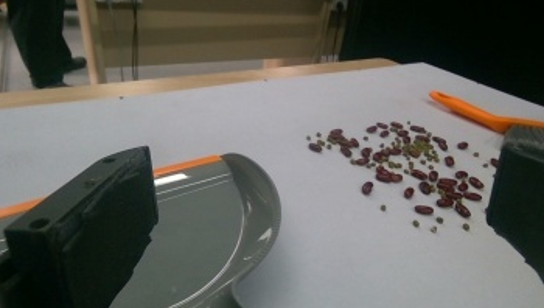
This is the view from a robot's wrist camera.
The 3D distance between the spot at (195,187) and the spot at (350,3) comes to 148.8 cm.
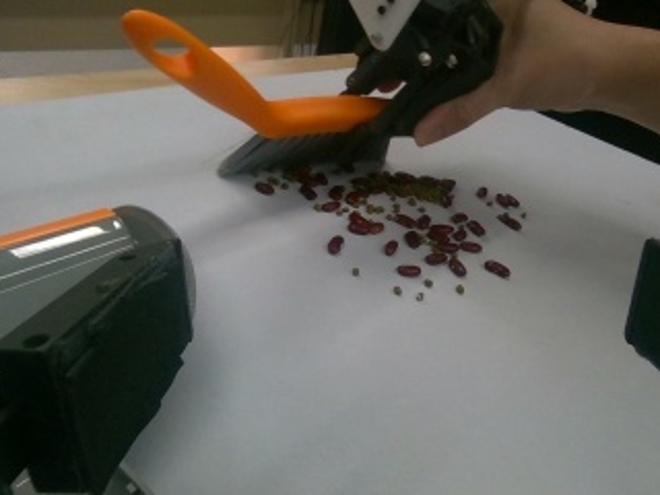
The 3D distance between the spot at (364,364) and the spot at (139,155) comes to 22.7 cm.
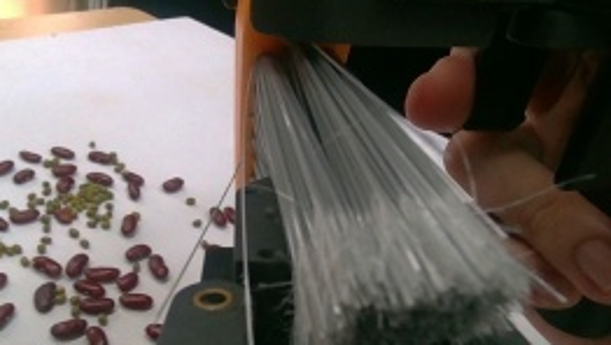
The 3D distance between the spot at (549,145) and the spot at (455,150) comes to 2.4 cm.
